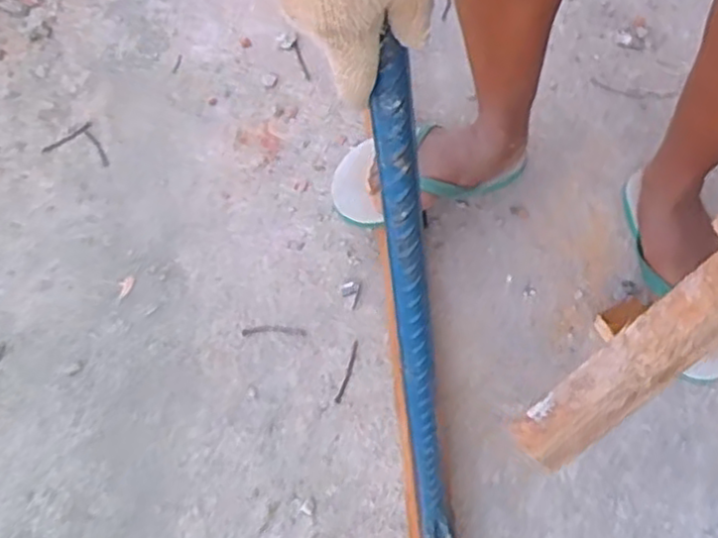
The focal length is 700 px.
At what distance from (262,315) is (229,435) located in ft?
0.469

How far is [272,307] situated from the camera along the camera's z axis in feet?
2.834

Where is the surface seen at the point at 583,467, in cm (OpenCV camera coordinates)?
(24.7, 21.6, 77.5)

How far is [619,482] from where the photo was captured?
0.759 metres

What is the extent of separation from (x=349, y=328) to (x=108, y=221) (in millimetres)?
365

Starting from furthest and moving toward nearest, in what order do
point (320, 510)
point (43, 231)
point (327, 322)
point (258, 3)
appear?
point (258, 3)
point (43, 231)
point (327, 322)
point (320, 510)

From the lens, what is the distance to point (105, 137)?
3.327ft

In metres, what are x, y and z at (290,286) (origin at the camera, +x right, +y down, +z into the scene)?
(-0.083, 0.020, 0.871)

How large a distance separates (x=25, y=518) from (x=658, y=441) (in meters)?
0.679

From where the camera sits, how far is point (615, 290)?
82.1 centimetres

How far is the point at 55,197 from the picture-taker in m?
0.973

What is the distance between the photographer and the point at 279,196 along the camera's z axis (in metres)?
0.936

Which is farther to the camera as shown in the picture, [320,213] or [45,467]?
[320,213]

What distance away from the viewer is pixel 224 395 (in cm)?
82.3

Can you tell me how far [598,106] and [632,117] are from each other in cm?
4.8

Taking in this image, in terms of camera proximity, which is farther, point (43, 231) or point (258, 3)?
point (258, 3)

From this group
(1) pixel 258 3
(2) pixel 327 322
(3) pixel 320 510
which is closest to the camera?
(3) pixel 320 510

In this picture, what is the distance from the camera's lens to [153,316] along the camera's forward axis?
2.890 feet

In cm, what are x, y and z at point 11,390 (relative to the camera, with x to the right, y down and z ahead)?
(-39.9, 13.8, 85.2)

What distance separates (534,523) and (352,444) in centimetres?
20.8

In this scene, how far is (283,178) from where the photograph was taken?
3.102ft

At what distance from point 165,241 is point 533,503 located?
21.59 inches

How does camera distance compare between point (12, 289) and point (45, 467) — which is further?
point (12, 289)
